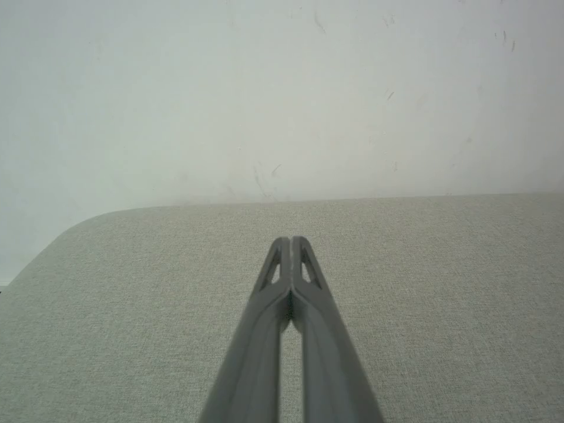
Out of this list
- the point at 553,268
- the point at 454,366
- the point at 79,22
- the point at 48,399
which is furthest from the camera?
the point at 79,22

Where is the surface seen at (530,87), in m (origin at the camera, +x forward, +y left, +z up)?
(0.439, -0.411, 0.205)

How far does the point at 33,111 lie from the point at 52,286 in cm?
38.1

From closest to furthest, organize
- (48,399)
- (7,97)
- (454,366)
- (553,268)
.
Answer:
1. (454,366)
2. (48,399)
3. (553,268)
4. (7,97)

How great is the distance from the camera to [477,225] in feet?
1.14

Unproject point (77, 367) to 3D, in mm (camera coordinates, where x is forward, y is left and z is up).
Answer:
(248, 170, -130)

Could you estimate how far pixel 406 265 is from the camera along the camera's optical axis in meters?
0.29

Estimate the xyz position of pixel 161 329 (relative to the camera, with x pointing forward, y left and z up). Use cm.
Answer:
(26.6, 10.7, -10.5)

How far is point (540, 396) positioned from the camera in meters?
0.18

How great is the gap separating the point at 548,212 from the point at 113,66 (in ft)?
2.25

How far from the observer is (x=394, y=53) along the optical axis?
43.1cm

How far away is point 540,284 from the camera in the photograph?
0.844 ft

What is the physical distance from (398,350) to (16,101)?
0.71 m

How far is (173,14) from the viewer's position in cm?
42.8

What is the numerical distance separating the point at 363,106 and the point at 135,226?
407 millimetres

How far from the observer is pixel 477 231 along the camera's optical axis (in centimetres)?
33.6

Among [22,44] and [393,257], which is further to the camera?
[22,44]

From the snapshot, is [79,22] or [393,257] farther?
[79,22]

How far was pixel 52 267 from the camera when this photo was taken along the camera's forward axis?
37.7 centimetres

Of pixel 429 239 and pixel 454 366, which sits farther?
pixel 429 239

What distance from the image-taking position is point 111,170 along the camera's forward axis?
0.60 m

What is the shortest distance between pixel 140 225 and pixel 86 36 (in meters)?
0.32

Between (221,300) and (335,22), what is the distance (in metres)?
0.41
